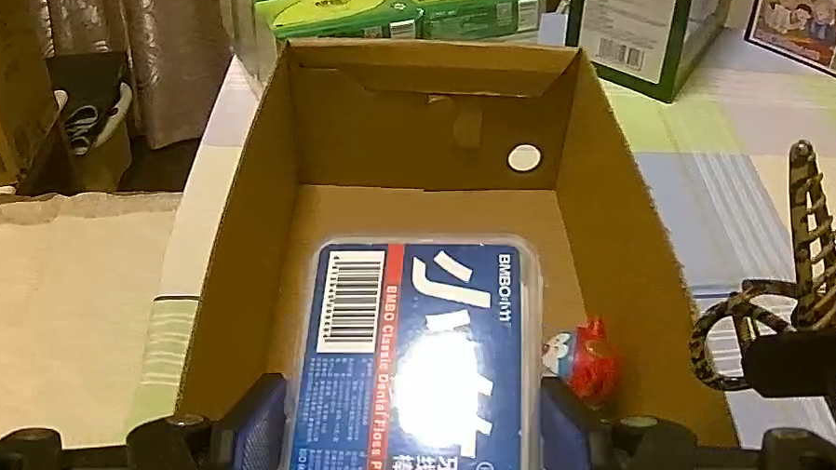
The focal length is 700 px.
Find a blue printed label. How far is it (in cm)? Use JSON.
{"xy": [404, 453], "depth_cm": 13.4}
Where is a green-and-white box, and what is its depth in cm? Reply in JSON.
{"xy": [466, 4], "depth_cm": 60.8}
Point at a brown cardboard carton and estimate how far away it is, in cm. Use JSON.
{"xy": [368, 134], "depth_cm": 51.7}
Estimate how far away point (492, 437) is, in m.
0.14
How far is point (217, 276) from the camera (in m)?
0.30
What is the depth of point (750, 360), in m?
0.19
